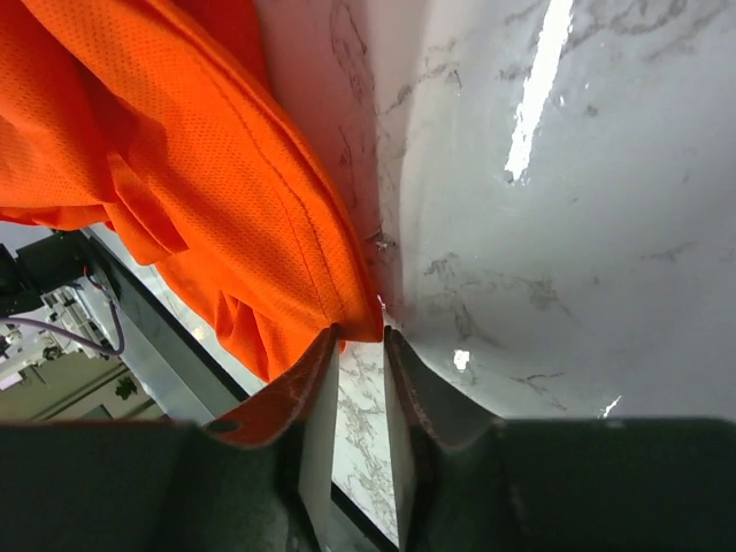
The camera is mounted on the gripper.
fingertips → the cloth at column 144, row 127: 0.092m
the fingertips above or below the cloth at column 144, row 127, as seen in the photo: below
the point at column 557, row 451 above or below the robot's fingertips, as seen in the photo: below
